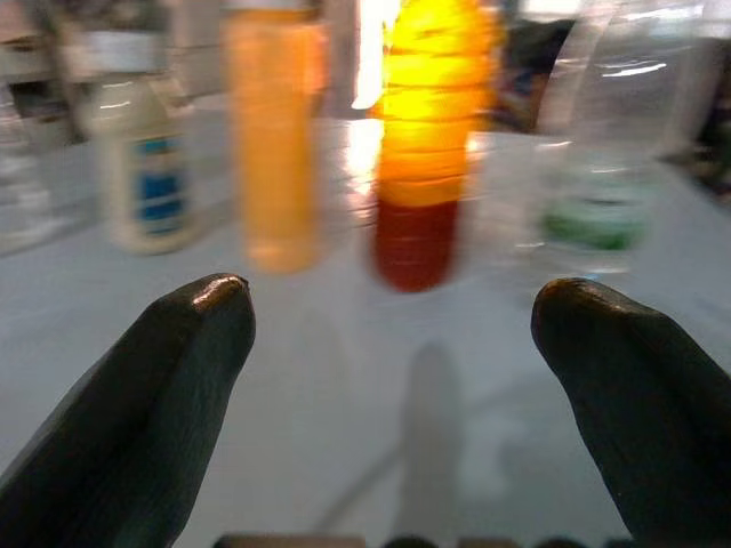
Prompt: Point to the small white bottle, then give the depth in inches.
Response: column 139, row 171, 12.7 inches

